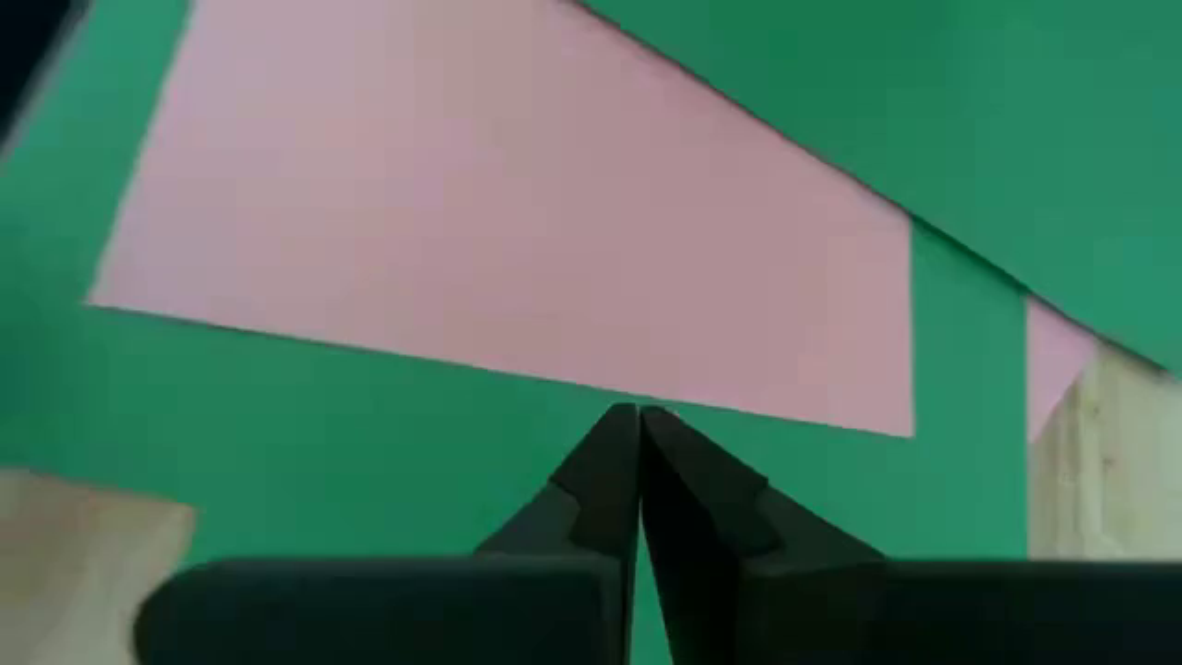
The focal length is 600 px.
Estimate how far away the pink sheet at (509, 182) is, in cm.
17.7
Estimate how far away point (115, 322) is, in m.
0.15
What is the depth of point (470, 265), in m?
0.17
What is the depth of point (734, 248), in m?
0.18
